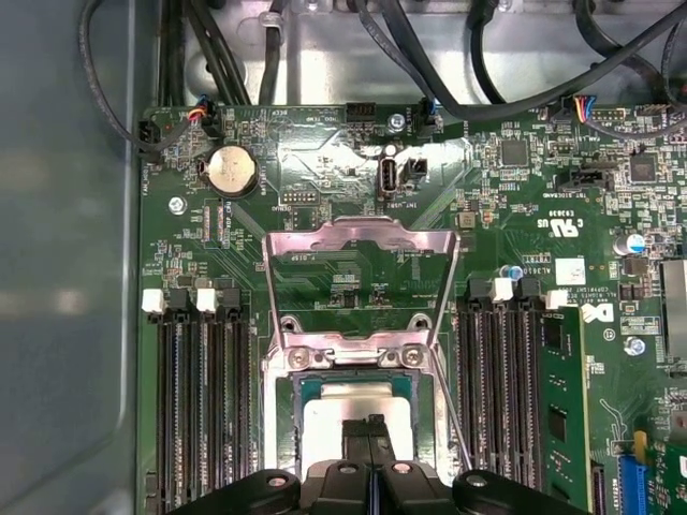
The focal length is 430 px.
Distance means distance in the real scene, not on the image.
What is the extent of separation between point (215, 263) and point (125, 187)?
4.8 cm

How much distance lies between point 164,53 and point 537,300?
0.661 ft

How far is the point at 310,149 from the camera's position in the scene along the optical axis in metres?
0.185

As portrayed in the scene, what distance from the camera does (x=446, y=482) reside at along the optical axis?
0.569 ft

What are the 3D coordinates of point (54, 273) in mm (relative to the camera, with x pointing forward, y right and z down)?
(128, -87, 3)

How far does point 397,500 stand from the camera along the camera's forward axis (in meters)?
0.091

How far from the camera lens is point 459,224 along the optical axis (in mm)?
182

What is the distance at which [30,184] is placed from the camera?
0.119 meters

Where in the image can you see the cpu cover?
[359,226]

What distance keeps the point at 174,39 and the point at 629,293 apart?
238 mm

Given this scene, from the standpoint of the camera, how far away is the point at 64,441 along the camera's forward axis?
0.132 m

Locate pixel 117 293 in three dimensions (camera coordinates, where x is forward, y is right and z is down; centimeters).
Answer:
(16.6, -8.8, 1.2)

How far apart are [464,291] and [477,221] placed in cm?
3.1

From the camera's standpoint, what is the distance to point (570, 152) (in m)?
0.188

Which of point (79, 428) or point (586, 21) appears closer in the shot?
point (79, 428)

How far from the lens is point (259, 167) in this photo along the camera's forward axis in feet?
0.601

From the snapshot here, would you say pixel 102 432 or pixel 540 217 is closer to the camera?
pixel 102 432
